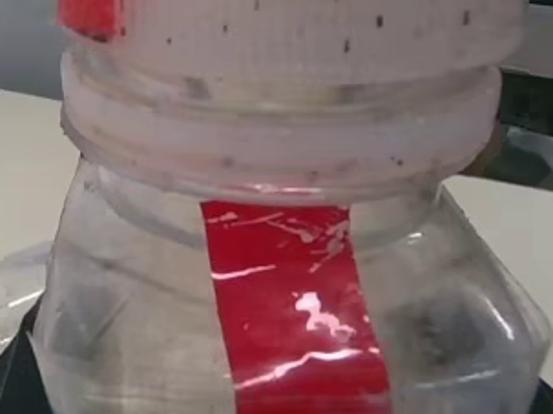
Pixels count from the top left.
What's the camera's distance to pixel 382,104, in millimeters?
60 millimeters.
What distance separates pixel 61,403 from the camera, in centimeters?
6.2 centimeters.
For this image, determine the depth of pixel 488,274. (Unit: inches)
2.7 inches.
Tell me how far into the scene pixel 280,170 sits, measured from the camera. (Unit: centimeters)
5.9 centimeters.
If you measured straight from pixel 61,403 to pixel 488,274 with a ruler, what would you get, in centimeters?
4.1 centimeters.
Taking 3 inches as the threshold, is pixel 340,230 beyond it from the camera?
No.
